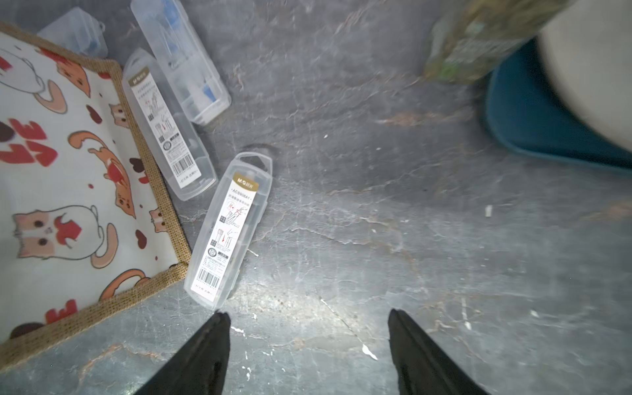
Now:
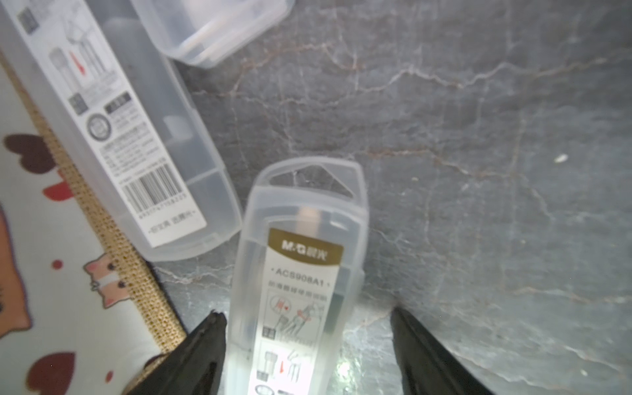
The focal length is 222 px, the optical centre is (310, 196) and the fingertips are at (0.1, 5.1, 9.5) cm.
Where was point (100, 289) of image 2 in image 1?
[154, 223]
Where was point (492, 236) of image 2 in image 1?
[313, 170]
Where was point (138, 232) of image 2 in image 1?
[176, 183]
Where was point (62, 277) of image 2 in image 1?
[142, 211]
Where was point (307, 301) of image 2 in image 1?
[241, 205]
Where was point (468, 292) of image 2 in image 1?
[313, 198]
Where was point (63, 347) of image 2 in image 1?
[143, 232]
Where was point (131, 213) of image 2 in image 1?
[174, 175]
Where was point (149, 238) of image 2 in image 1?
[180, 184]
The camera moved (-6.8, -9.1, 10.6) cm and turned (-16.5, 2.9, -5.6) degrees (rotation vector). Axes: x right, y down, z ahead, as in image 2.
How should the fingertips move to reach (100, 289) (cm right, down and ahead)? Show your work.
Same point in image 1: (154, 223)
Lens distortion: small
With the camera's turn undone = (154, 223) rotated by (16.5, -2.9, 5.6) degrees = (135, 142)
Shift in y = 142 - 289 = -147 px
Pixels from centre = 142 - 196 = -54 px
Depth = (focal length × move down - pixels from centre × move ahead) / shift = (222 × (-9.1) - (-54) × 10.6) / (-147) = (-2020.2 - (-572.4)) / (-147) = -1447.8 / (-147) = 9.8 cm
Right of the camera ≈ -9.3 cm
Down from the camera ≈ 3.8 cm
Offset = (right, down, depth) - fingertips = (-9.3, 3.8, 9.8) - (0.1, 5.1, 9.5) = (-9.4, -1.3, 0.3) cm
Between the fingers? no
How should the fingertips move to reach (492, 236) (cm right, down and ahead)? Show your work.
Same point in image 1: (313, 170)
Lens distortion: small
With the camera's turn undone = (313, 170) rotated by (16.5, -2.9, 5.6) degrees = (308, 101)
Shift in x = 308 - 492 = -184 px
Pixels from centre = 308 - 310 = -2 px
Depth = (focal length × move right - pixels from centre × move ahead) / shift = (222 × (-6.8) - (-2) × 10.6) / (-184) = (-1509.6 - (-21.2)) / (-184) = -1488.4 / (-184) = 8.1 cm
Right of the camera ≈ 6.7 cm
Down from the camera ≈ 1.3 cm
Offset = (right, down, depth) - fingertips = (6.7, 1.3, 8.1) - (0.1, 5.1, 9.5) = (6.6, -3.8, -1.4) cm
Between the fingers? no
